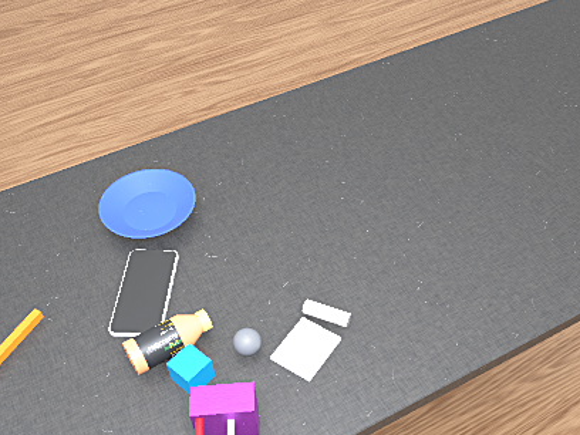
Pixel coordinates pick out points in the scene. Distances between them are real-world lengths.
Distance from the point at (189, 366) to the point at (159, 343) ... 5.6 cm
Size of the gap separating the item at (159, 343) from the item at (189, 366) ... 0.9 cm
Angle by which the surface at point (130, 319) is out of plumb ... 90°
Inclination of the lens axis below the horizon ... 47°
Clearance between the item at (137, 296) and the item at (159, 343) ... 1.0 cm
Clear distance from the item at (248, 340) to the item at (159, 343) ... 3.7 cm
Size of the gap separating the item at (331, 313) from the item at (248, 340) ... 7.7 cm
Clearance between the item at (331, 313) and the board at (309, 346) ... 0.7 cm
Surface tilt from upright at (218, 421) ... 0°
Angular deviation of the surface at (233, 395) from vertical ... 90°
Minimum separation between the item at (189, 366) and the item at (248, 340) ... 4.1 cm
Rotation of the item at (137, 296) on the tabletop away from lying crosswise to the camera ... 86°
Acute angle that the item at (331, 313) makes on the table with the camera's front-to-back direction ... 63°
